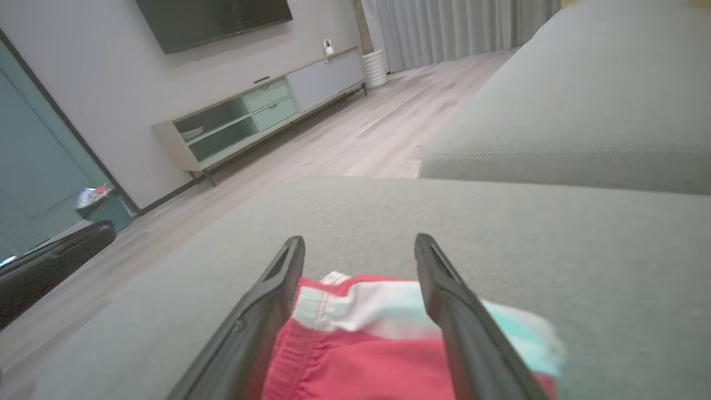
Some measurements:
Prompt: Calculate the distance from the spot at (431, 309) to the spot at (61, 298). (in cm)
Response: 189

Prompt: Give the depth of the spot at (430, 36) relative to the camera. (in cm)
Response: 331

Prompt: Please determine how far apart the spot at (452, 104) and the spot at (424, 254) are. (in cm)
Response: 201

